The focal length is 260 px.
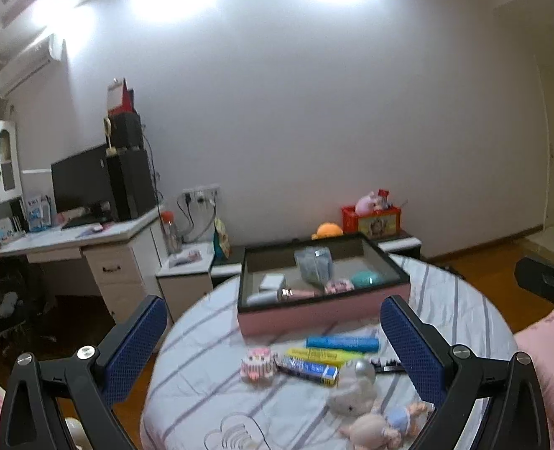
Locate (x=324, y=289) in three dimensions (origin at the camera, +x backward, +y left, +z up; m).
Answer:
(-0.462, -0.088, -0.119)

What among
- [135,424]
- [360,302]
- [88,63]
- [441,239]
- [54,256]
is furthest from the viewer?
[441,239]

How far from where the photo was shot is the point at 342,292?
368 millimetres

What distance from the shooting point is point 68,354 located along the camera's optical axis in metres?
1.091

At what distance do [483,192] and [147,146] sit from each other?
8.460ft

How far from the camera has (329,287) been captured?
1.436 ft

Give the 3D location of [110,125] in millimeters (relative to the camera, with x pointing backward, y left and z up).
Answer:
(-1074, 871, 522)

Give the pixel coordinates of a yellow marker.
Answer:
[319, 355]

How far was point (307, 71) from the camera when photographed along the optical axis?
1.350 metres

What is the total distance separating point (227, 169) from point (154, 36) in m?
1.069

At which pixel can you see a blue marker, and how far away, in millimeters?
(342,342), 321 millimeters

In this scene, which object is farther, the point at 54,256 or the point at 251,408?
the point at 54,256

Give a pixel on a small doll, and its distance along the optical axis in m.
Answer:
[380, 427], 0.168 m

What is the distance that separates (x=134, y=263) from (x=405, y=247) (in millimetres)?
1382

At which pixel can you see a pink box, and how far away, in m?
(321,315), 0.374 m

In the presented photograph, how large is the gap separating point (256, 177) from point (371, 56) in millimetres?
1113

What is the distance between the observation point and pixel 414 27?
126.2 cm

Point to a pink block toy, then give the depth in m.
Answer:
(259, 365), 0.285 m

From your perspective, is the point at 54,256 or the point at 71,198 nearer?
the point at 54,256

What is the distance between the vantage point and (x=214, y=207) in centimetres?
152.7

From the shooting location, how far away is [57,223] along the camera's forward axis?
144.5 cm

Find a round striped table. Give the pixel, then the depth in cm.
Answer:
(202, 365), 31.3 cm

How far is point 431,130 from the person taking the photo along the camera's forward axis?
4.892ft
